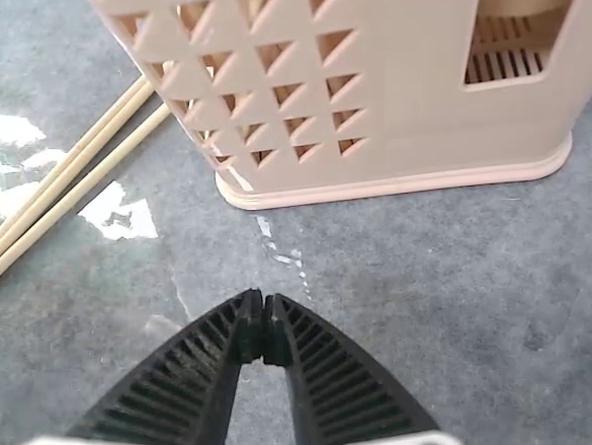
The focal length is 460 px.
<question>Is point x=141, y=137 at less than 40 cm from the camera?</question>
<answer>Yep.</answer>
<question>Find the distance between point x=546, y=292 and the camera. I need it in cm. A rough figure will do.</question>
<answer>About 16 cm.</answer>
<question>Which is at less depth: point x=439, y=299 or point x=95, y=298?</question>
<answer>Point x=439, y=299.</answer>
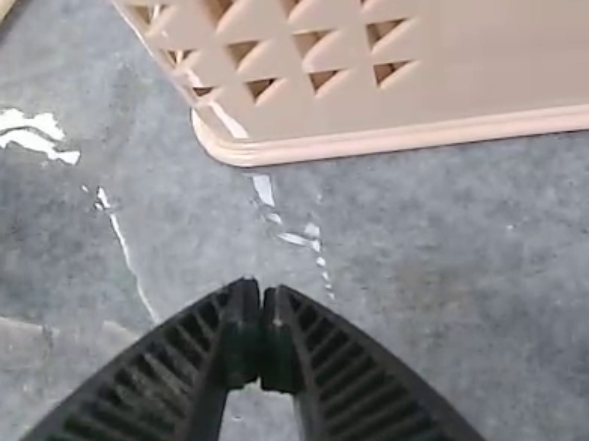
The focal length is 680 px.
<question>Is point x=270, y=267 at less than 46 cm from the camera?</question>
<answer>Yep.</answer>
<question>Find the distance between point x=41, y=60 and the camera. I need it in cm. A rough figure will do.</question>
<answer>About 23 cm.</answer>
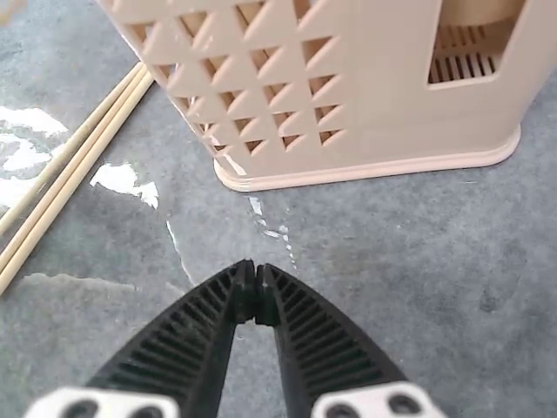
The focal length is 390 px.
<question>Is point x=359, y=93 at less than 30 cm from the camera?</question>
<answer>Yep.</answer>
<question>Find the distance between point x=177, y=33 and the camera. I need it in cm. A rough figure will do.</question>
<answer>About 11 cm.</answer>
